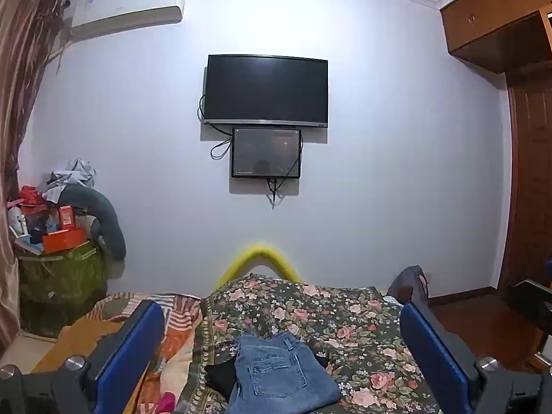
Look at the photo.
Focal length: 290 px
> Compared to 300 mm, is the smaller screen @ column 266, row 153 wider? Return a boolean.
true
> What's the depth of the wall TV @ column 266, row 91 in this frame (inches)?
60.5 in
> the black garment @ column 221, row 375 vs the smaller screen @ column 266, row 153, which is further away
the smaller screen
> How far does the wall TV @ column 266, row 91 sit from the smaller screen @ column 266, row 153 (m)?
0.377 m
